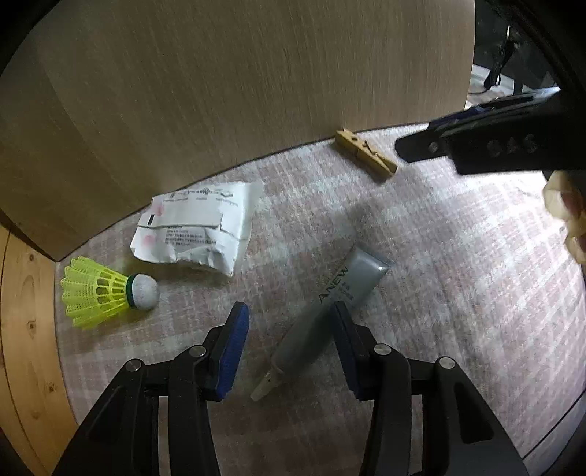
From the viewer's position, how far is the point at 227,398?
0.114 metres

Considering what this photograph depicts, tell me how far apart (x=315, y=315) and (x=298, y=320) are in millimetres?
11

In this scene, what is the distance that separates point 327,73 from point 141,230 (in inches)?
6.94

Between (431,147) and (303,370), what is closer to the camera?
(431,147)

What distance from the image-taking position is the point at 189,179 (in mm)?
163

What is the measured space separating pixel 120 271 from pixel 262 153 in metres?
0.157

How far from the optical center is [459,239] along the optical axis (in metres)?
0.134

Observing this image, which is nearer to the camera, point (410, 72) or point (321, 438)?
point (321, 438)

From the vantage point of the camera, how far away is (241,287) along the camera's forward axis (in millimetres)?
139

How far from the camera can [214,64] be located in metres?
0.098

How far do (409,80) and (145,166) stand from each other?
0.755 feet

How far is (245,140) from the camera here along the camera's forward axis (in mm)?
154

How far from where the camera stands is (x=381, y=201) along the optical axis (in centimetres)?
15.1

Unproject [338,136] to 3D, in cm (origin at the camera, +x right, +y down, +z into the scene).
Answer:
(3.9, -9.0, 16.6)

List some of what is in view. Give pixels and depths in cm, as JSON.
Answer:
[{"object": "tube", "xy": [322, 319], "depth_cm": 11.7}]

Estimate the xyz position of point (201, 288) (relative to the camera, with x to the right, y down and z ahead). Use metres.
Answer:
(-0.060, 0.027, 0.141)

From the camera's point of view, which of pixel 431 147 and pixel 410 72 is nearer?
pixel 431 147

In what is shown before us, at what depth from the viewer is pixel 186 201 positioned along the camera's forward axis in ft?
0.463
